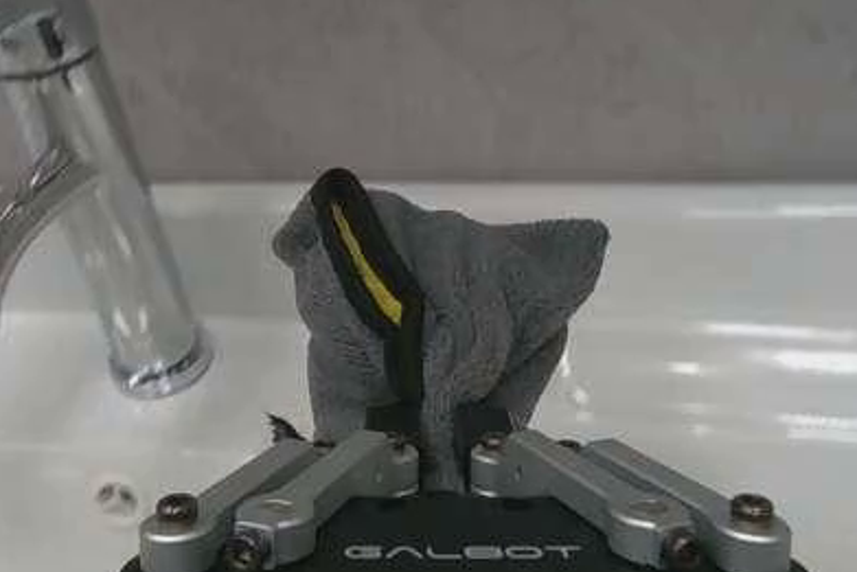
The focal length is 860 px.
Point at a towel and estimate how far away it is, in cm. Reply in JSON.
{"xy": [437, 312], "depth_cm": 20.5}
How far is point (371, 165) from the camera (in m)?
0.421
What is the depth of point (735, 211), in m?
0.374
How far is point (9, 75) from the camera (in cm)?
31.9
